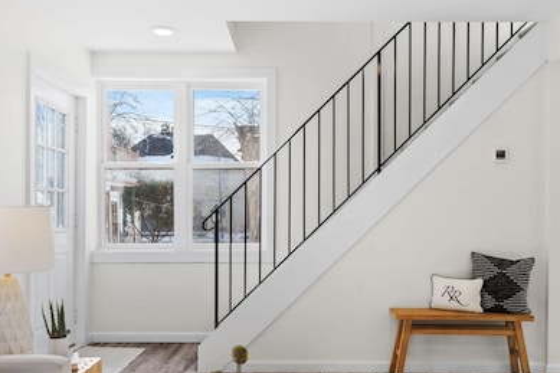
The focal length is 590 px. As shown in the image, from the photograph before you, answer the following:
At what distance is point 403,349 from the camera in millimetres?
4074

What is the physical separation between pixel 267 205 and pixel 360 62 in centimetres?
156

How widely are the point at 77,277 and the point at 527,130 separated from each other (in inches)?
154

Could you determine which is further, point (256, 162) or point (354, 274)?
point (256, 162)

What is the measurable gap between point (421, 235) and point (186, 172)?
229 cm

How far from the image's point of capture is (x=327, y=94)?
539cm

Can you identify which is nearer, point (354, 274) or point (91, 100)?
point (354, 274)

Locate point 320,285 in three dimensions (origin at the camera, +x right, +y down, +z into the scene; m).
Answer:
(0.31, 0.75, 4.40)

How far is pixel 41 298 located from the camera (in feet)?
14.2

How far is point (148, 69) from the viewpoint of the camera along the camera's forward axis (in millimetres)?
5413

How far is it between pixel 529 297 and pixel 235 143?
113 inches

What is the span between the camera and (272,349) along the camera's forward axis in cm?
441

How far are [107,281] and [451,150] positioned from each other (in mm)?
3225

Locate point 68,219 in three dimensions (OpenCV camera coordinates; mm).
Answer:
(-1776, 282, 4983)

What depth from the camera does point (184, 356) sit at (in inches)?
190

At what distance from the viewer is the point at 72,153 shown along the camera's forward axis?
5105mm

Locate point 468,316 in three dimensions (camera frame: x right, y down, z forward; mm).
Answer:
(1326, 912, 4056)

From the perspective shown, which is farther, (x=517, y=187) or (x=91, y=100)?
(x=91, y=100)

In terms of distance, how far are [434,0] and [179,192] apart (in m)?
2.84

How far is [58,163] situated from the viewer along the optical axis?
4.79m

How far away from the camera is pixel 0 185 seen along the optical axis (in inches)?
140
